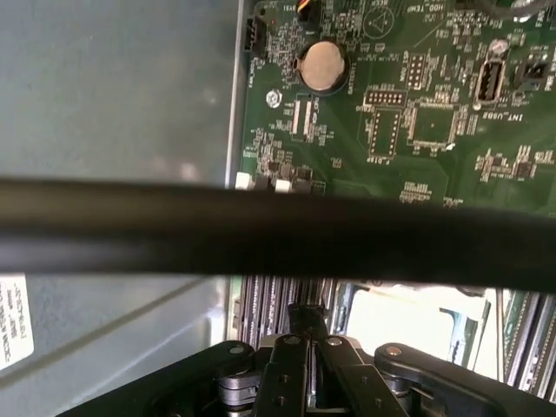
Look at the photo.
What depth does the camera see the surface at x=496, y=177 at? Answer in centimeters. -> 13 cm
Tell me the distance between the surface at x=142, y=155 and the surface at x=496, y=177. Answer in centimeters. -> 13 cm
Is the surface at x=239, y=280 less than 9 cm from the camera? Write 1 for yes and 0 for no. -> 0
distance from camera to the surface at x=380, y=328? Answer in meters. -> 0.15 m
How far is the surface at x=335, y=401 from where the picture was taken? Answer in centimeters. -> 11 cm
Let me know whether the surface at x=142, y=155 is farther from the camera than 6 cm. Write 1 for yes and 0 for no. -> 1
